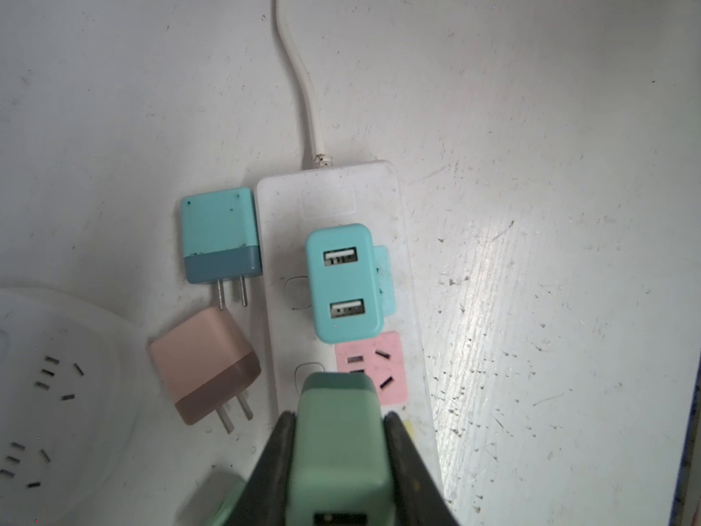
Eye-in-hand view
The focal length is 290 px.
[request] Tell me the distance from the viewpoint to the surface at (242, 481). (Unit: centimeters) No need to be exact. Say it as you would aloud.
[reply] Seventeen centimetres.
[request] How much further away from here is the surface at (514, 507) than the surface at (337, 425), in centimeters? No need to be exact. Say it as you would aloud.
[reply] Ten centimetres.
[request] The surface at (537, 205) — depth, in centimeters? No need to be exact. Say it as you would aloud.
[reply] Nineteen centimetres.
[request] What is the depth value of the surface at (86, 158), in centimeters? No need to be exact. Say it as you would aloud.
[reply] Eighteen centimetres.
